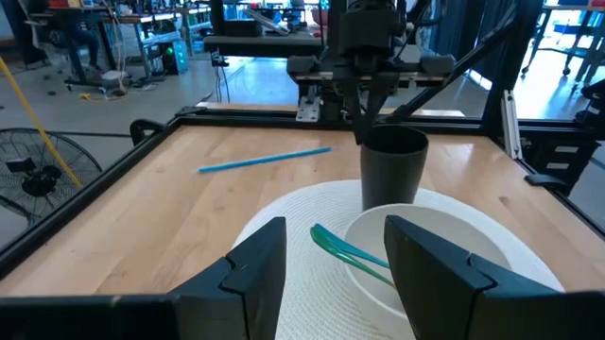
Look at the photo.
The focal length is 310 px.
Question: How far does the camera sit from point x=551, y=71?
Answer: about 411.7 centimetres

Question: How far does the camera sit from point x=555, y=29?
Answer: about 381.3 centimetres

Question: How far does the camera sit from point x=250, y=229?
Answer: about 40.9 centimetres

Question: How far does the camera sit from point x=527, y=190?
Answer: about 50.1 centimetres

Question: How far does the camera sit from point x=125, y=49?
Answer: about 421.1 centimetres

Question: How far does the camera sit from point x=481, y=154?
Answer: about 61.4 centimetres

